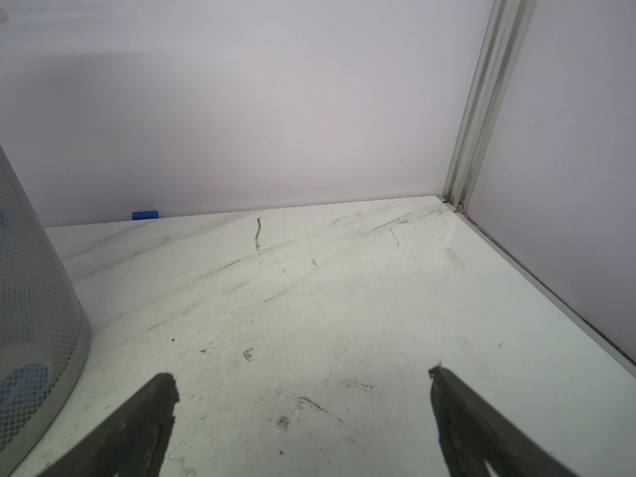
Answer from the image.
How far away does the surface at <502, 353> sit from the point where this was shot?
Roughly 22.6 cm.
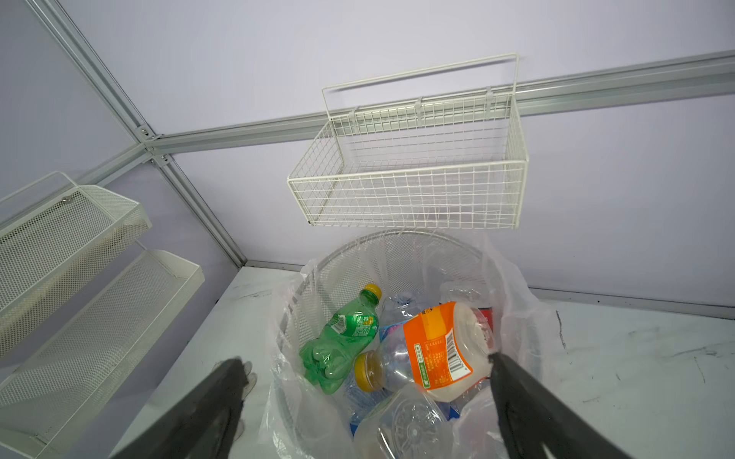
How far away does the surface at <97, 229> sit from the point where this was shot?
Roughly 51.0 cm.
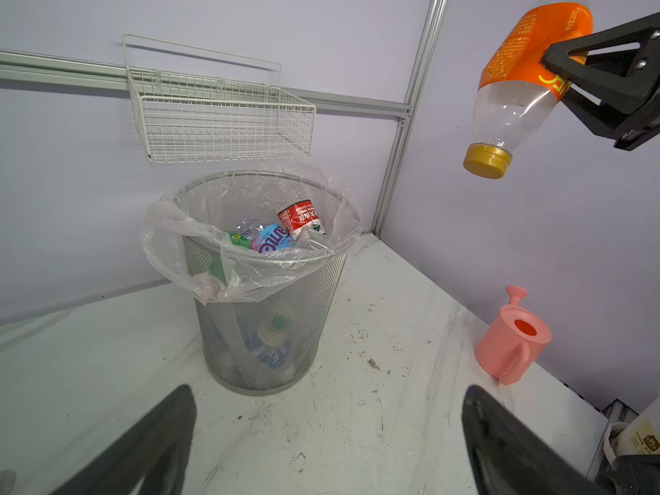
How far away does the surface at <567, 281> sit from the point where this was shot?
Roughly 61.7 cm.
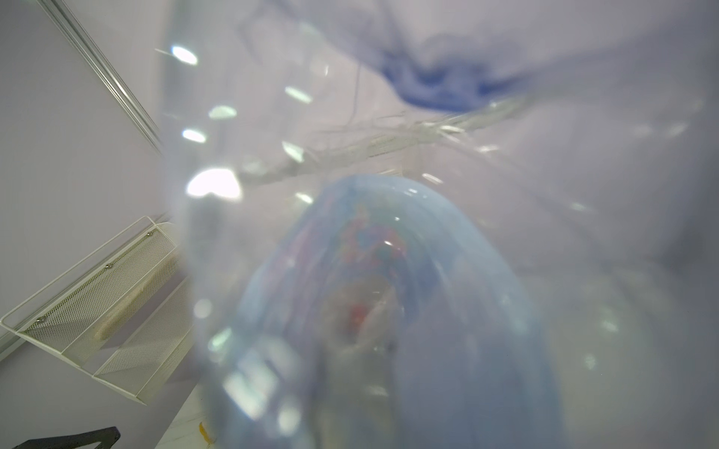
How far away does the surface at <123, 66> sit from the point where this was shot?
Roughly 65.4 cm.
